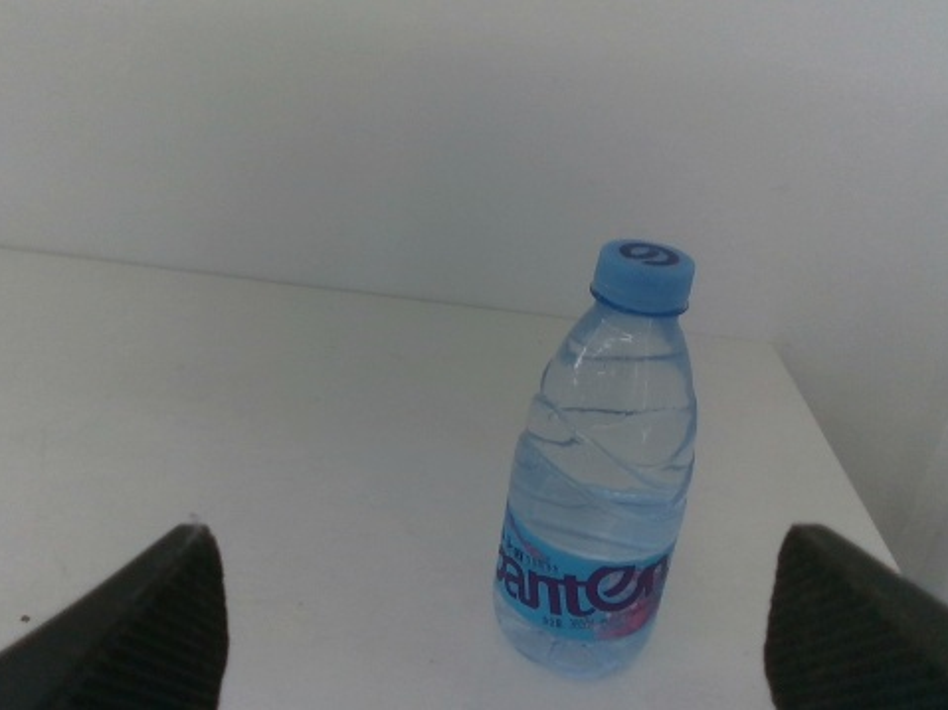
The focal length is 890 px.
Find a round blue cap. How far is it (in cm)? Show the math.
Pixel: (644, 273)
Opposite edges: (596, 267), (691, 289)
Size in pixels = sqrt((691 - 596)**2 + (289 - 267)**2) = 98 px
True size ~ 3.0 cm
Depth = focal length * true size / size in pixels = 890 * 3.0 / 98 = 27.2 cm
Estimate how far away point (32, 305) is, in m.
0.577
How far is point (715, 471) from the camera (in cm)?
49.7
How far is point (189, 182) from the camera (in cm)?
63.3
